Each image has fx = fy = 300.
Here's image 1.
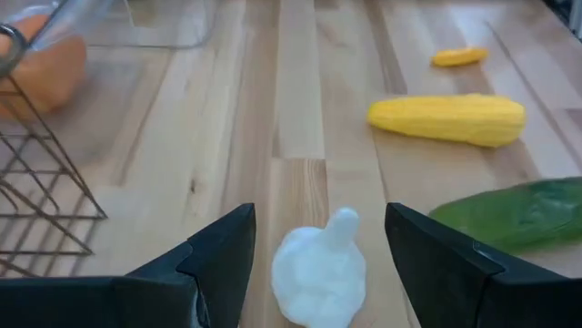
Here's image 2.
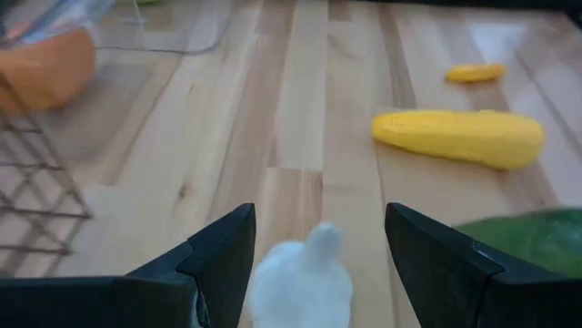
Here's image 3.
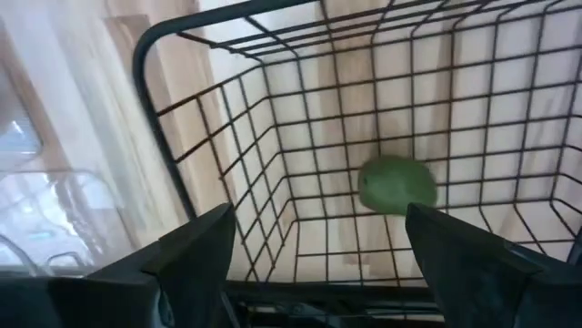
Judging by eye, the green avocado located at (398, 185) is 22.7 cm from the camera.
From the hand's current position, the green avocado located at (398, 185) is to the right.
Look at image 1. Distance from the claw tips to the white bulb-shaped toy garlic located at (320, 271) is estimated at 5.5 cm.
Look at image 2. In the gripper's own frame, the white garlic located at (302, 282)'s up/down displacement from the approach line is 4.3 cm down.
